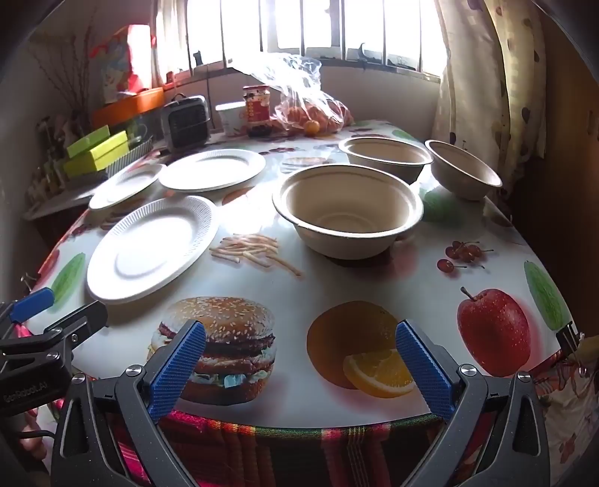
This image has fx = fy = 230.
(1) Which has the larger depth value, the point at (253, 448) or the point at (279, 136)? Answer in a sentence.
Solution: The point at (279, 136) lies farther out.
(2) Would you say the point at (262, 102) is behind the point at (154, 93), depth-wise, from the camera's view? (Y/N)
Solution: N
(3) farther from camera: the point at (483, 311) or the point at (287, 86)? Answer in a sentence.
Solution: The farther one is the point at (287, 86).
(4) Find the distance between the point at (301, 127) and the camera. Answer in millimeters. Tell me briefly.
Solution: Estimated at 491 mm.
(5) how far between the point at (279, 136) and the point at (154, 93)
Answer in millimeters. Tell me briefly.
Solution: Best guess: 557 mm.
